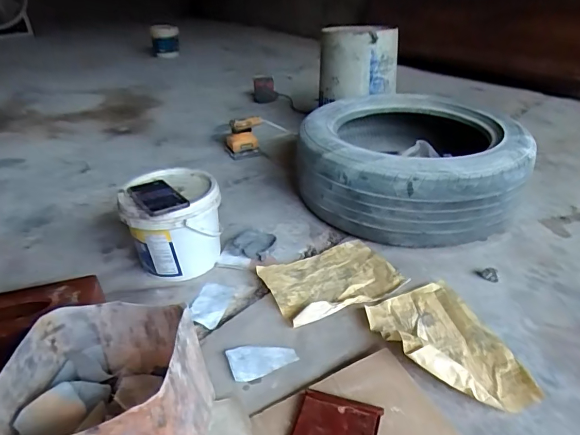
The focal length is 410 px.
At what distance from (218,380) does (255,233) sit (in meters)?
0.37

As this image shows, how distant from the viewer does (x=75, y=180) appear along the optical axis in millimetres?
1309

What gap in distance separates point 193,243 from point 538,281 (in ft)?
2.33

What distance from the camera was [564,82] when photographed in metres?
1.65

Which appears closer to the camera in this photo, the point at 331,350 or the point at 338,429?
the point at 338,429

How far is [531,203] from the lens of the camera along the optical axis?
1.08 meters

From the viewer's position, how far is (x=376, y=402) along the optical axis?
23.50 inches

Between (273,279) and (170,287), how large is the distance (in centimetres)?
21.9

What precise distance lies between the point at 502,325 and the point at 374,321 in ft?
0.75

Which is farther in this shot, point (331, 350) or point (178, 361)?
point (331, 350)

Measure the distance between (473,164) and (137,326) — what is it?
2.291 feet

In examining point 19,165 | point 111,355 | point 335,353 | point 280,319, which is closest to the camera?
point 111,355

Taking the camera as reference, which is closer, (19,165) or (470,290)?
(470,290)

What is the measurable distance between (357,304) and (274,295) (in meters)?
0.16

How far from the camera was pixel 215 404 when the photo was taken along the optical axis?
61.6 centimetres

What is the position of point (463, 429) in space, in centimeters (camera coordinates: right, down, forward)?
(25.0, 30.5, 58.7)

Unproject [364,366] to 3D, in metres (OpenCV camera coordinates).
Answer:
(0.119, 0.237, 0.651)

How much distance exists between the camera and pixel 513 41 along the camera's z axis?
1.61 meters

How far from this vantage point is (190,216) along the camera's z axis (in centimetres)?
78.3

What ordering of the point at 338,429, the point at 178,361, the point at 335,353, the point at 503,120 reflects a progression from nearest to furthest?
the point at 178,361
the point at 338,429
the point at 335,353
the point at 503,120

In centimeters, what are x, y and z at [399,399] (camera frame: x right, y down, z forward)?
(16.1, 26.8, 60.1)

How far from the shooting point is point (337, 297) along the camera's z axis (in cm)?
79.7

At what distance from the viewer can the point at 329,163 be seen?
35.73 inches
